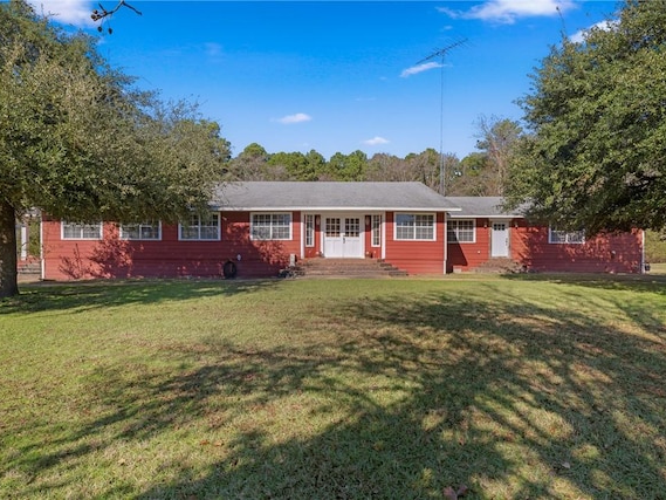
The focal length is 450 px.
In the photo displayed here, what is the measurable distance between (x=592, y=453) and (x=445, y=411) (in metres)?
1.08

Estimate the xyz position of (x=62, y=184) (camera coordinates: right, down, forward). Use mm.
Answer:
(-5036, -1220, 8339)

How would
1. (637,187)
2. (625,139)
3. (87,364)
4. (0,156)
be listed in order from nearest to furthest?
(87,364) < (0,156) < (625,139) < (637,187)

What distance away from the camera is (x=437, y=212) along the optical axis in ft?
61.3

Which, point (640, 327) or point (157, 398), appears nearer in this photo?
point (157, 398)

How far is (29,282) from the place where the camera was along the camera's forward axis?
16113mm

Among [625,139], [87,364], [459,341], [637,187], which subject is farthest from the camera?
[637,187]

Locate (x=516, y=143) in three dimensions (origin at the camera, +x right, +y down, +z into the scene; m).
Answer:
(6.03, -3.49, 14.75)

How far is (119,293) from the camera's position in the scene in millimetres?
12157

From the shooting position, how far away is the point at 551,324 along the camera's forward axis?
7405 millimetres

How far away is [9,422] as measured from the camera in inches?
140

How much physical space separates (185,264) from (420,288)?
10473 millimetres

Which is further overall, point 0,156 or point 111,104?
point 111,104

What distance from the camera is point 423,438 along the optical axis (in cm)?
332

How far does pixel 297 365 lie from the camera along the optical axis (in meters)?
5.02

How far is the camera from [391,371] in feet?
15.9

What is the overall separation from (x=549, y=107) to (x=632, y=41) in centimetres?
241

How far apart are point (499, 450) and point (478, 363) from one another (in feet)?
6.68

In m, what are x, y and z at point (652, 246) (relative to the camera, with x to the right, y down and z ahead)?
(20.05, -0.22, 28.25)

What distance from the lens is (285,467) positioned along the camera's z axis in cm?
292

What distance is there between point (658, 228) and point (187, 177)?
14.4 metres

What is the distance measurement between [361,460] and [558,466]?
131cm

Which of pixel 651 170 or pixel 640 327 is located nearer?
pixel 640 327
